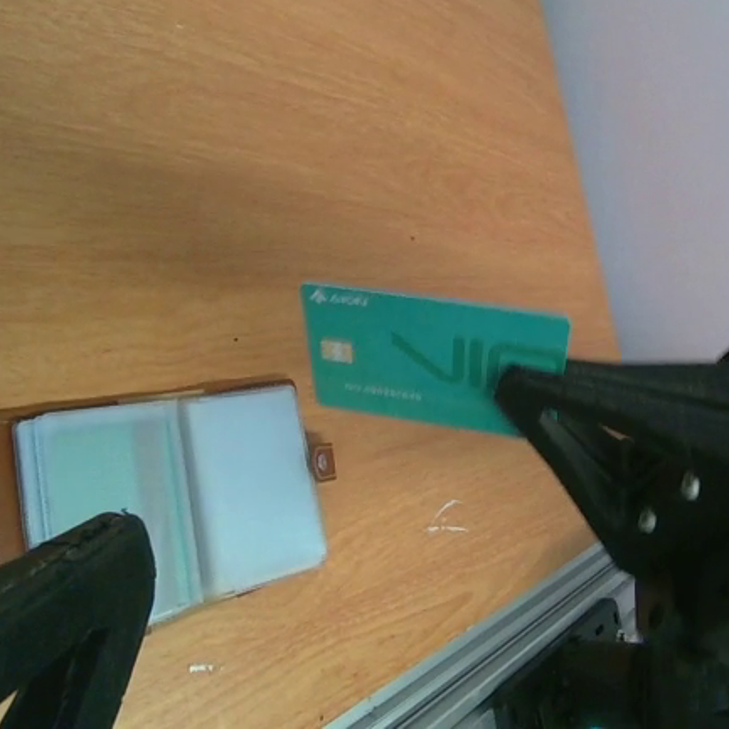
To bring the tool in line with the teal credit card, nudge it left.
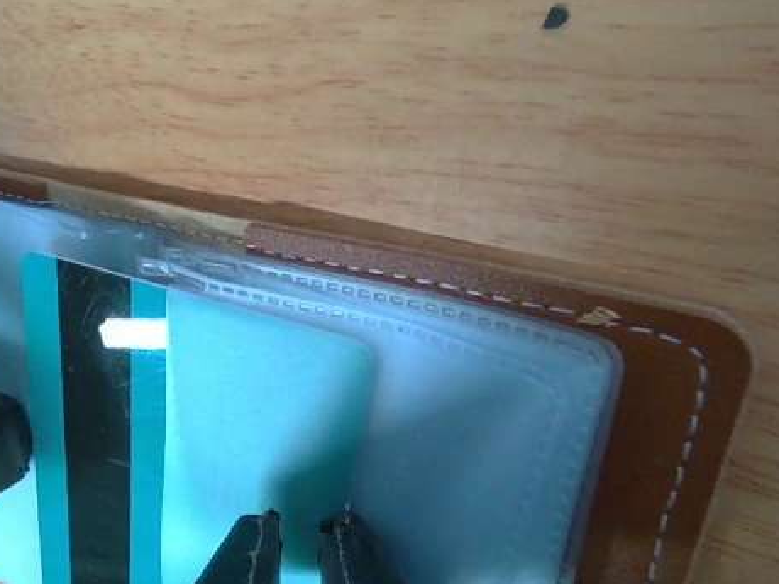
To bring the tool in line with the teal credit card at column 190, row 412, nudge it left.
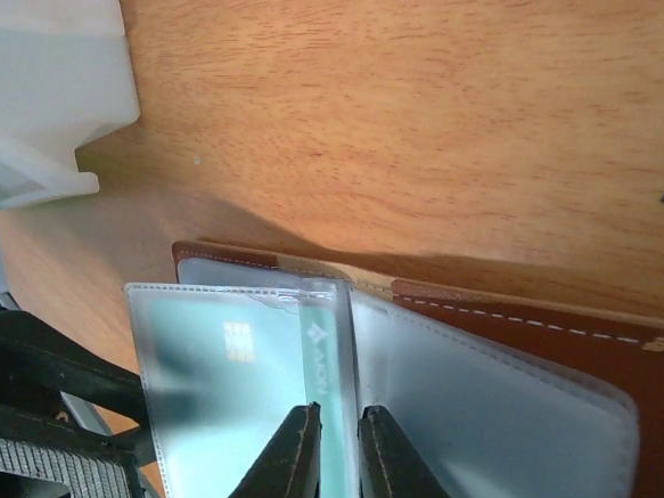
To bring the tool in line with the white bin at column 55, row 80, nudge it left.
